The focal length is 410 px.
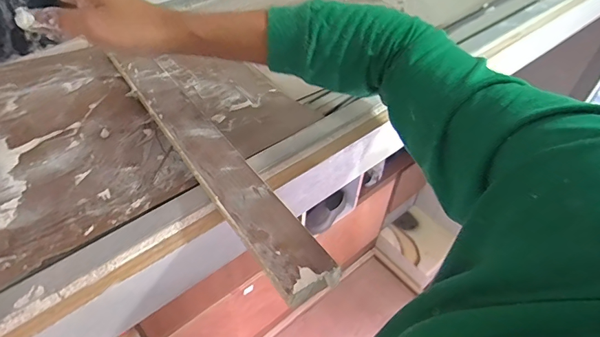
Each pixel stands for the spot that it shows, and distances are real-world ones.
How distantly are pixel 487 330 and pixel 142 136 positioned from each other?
0.44 meters

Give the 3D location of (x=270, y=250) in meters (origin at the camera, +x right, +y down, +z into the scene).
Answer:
(-0.024, 0.068, 0.336)

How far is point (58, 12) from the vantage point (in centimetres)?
34.7

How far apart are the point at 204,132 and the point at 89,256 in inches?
6.81

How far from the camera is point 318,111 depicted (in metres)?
0.54

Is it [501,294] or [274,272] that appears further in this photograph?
[274,272]

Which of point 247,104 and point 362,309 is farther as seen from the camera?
point 362,309

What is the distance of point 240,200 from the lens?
0.38m

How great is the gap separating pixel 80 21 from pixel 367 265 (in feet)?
7.41

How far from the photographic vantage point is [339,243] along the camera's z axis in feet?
7.02

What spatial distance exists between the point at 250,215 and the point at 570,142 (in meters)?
0.24

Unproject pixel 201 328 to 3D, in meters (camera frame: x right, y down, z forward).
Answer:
(-0.375, 0.612, 1.557)

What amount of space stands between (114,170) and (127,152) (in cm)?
3.2

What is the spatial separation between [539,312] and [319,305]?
211.7cm

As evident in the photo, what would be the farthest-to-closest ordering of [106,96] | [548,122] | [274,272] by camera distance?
[106,96], [274,272], [548,122]

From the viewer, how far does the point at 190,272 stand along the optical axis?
1.268 ft

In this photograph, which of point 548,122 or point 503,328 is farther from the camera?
point 548,122

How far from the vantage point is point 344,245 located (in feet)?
7.04

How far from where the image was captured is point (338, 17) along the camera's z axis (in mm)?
401

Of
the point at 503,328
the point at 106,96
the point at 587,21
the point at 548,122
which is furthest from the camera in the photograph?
the point at 587,21

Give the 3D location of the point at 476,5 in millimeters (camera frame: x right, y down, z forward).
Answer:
(409, -378, 942)

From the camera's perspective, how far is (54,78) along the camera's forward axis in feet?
1.98

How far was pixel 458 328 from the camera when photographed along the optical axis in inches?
9.95
